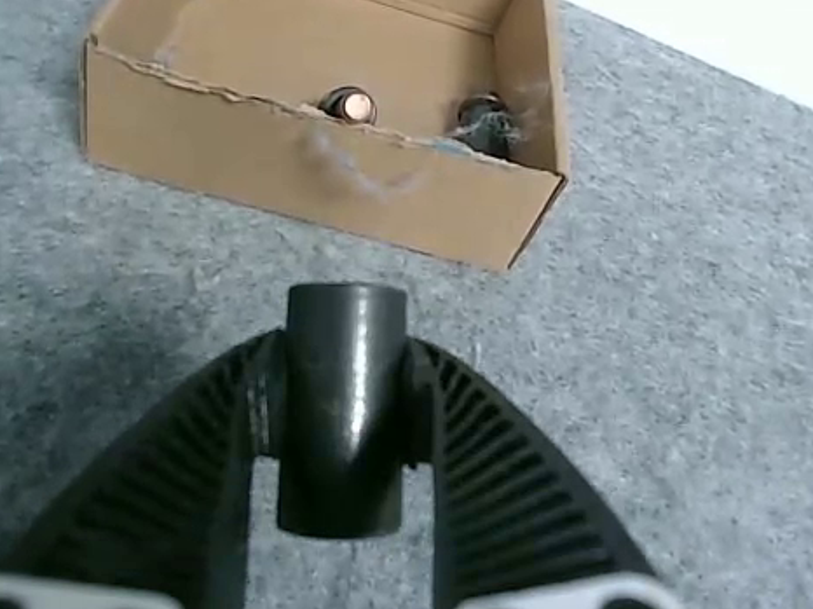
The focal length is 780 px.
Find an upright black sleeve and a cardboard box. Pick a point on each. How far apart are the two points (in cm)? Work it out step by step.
Upright black sleeve: at (341, 417), depth: about 11.8 cm
Cardboard box: at (211, 145), depth: about 24.5 cm
Gap across the image: about 7.0 cm
Depth gap = 24.5 - 11.8 = 12.7 cm
Straight-line distance = sqrt(gap across the image^2 + depth gap^2) = sqrt(7.0^2 + 12.7^2) = 14.5 cm
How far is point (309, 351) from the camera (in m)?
0.12
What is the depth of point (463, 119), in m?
0.31
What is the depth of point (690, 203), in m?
0.34
